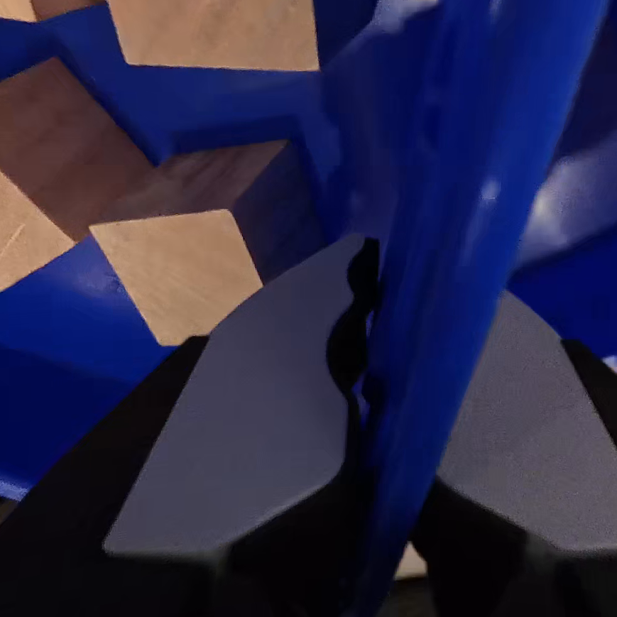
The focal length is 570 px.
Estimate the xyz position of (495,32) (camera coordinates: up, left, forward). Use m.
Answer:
(0.025, -0.017, 0.048)

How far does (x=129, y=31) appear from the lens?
0.363 feet

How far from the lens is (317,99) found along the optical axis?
14.0 centimetres

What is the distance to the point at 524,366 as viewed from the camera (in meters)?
0.087

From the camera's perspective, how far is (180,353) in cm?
9.7

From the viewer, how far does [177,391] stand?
0.298 ft

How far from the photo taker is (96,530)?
7.2 centimetres

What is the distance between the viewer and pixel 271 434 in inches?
3.21

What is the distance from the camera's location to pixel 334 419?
0.270 ft

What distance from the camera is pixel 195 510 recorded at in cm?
7.3
